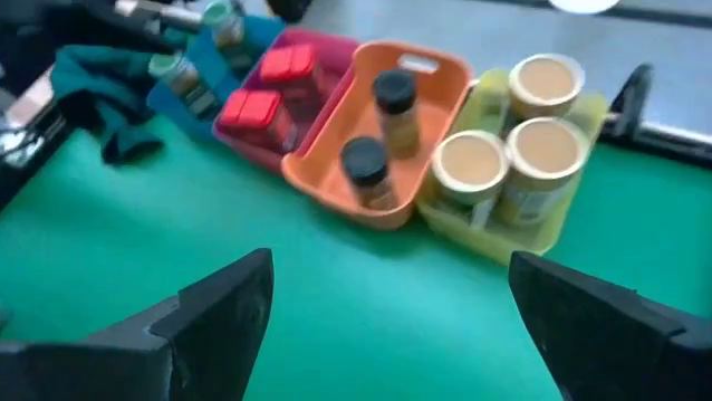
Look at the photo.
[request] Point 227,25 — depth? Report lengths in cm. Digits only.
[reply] 47.4
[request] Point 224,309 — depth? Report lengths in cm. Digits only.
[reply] 7.4
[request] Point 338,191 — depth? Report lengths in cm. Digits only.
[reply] 43.2
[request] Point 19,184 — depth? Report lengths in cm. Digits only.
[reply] 56.2
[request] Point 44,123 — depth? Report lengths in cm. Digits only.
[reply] 60.4
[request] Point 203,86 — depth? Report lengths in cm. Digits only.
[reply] 48.0
